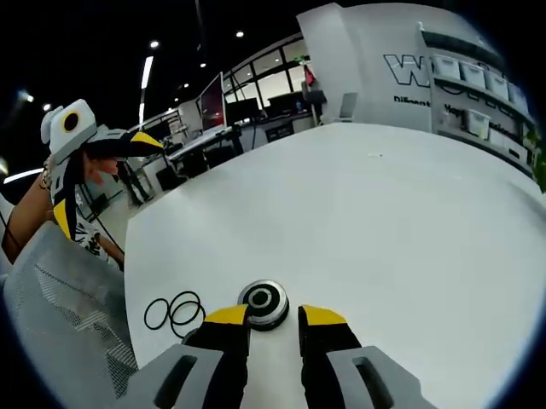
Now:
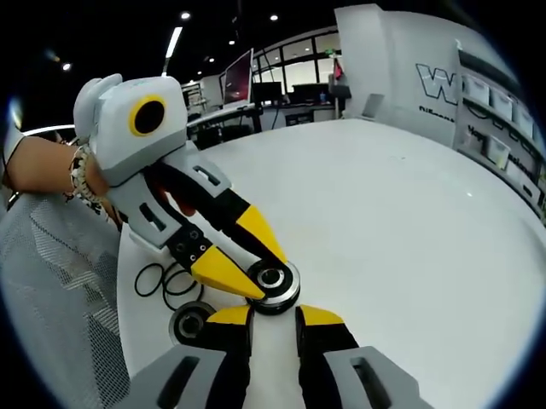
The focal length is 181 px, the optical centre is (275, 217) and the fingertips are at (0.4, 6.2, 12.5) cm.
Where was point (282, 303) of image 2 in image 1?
[273, 319]
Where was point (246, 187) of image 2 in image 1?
[235, 213]
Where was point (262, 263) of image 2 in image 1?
[252, 286]
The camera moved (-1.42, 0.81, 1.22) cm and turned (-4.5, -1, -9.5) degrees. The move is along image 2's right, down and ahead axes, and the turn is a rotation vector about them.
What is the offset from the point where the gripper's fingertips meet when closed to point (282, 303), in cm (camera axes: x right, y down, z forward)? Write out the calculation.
Same point in image 1: (273, 319)
Lens distortion: too large to triangulate
Depth ≈ 11.2 cm
Right of the camera ≈ 0.5 cm
Down from the camera ≈ 5.8 cm
From the fingertips = (right, down, depth) - fingertips = (0.5, 5.8, 11.2) - (0.4, 6.2, 12.5) = (0.1, -0.4, -1.3) cm
Is that point where the fingertips would close? yes
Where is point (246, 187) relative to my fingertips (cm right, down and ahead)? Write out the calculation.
Same point in image 1: (235, 213)
Lens distortion: small
Corrected for the turn = (235, 213) rotated by (4.5, 1, 9.5) degrees = (240, 193)
Shift in x = 240 - 246 = -6 px, too small to triangulate
Depth ≈ 27.5 cm
Right of the camera = (x - centre x) · depth / focal length = (246 - 275) · 27.5 / 181 = -4.4 cm
Down from the camera = (y - centre y) · depth / focal length = (187 - 217) · 27.5 / 181 = -4.6 cm
From the fingertips = (right, down, depth) - fingertips = (-4.4, -4.6, 27.5) - (0.4, 6.2, 12.5) = (-4.8, -10.8, 15.0) cm
Is that point where the fingertips would close? no
